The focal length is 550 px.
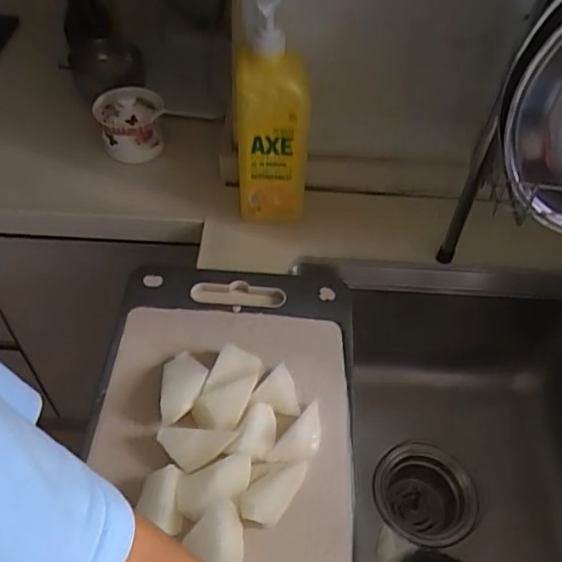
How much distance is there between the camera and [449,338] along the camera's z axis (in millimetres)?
787

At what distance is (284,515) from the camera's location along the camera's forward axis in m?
0.493

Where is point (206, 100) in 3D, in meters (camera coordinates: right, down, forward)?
(-0.124, -0.303, 0.929)

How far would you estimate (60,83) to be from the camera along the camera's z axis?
2.799ft

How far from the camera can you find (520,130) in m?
0.513

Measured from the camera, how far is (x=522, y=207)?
1.774 ft

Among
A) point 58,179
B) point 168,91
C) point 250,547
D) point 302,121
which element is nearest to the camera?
point 250,547

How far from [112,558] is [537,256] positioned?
612mm

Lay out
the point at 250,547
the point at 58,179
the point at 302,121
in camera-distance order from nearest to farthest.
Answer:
the point at 250,547 → the point at 302,121 → the point at 58,179

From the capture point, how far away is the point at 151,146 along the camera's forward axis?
76.6cm

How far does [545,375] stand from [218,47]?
2.223 feet

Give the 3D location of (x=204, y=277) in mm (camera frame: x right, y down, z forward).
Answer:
(-92, -5, 661)

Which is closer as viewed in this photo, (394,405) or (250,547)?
(250,547)

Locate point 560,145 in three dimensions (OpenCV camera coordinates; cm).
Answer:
(27.0, -13.1, 54.0)

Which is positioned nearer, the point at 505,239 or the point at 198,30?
the point at 505,239

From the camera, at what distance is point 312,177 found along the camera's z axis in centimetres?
82.5

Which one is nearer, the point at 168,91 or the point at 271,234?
the point at 271,234

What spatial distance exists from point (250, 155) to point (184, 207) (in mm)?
143

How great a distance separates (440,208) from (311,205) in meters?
0.181

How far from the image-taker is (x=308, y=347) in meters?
0.612

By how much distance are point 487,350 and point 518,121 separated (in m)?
0.388

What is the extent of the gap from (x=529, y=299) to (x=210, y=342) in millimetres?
426

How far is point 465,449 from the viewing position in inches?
33.91
